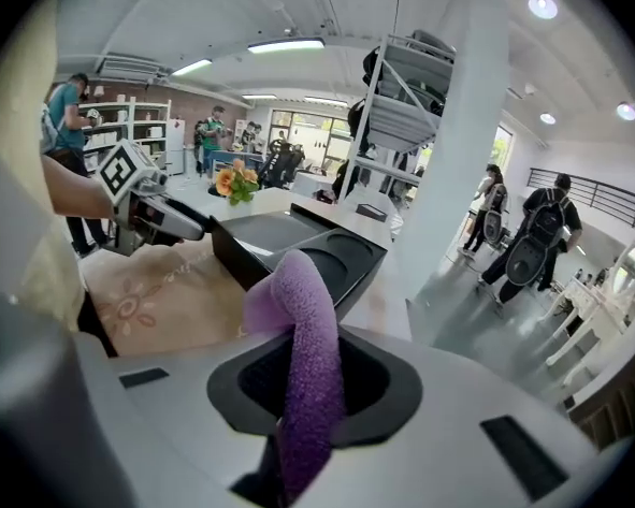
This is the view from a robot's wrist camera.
the cloth @ 304,342 camera depth (cm): 8.3
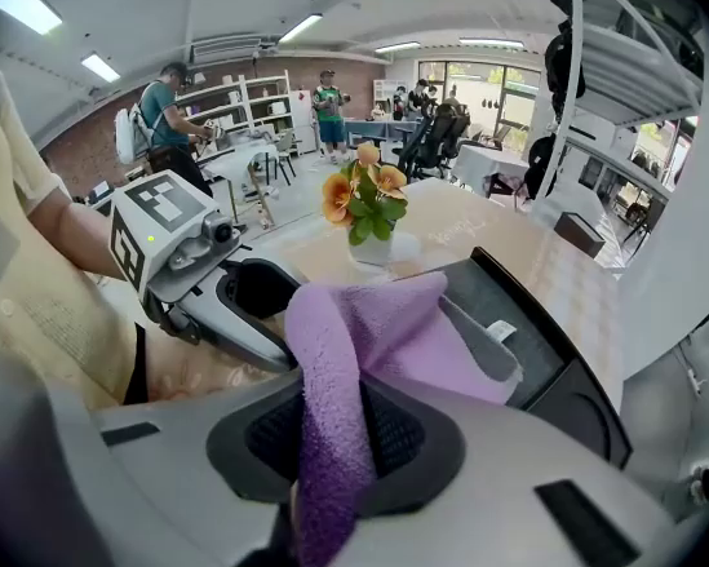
the spot at pixel 373,230 camera depth (cm): 21.8
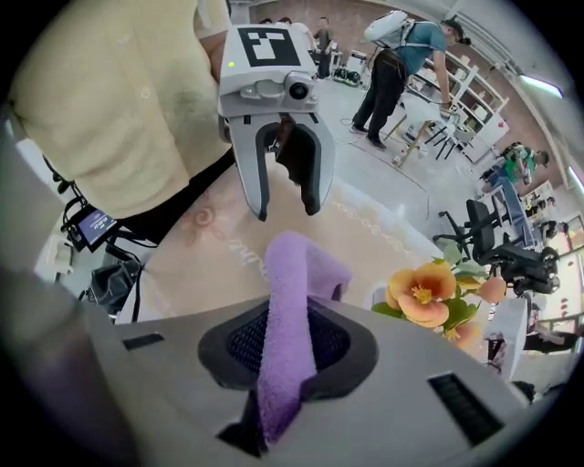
the spot at pixel 240,169 camera depth (cm): 10.7
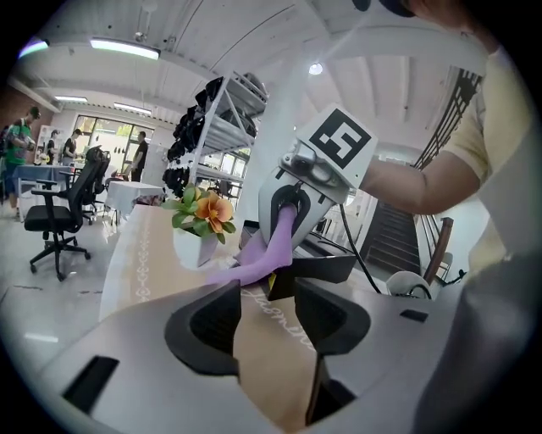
the box @ 326,268 camera depth (cm): 22.9
